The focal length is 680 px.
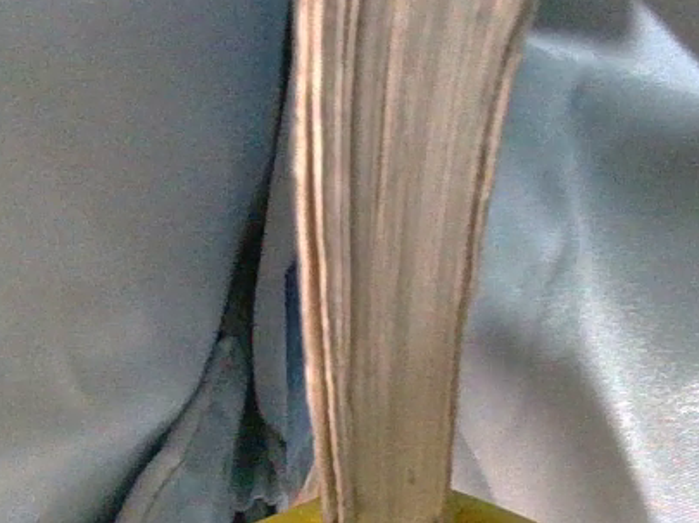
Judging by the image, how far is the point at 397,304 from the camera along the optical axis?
0.06m

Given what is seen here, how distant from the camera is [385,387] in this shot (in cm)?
6.2

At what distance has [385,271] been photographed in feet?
0.20

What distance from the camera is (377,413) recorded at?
0.203 feet
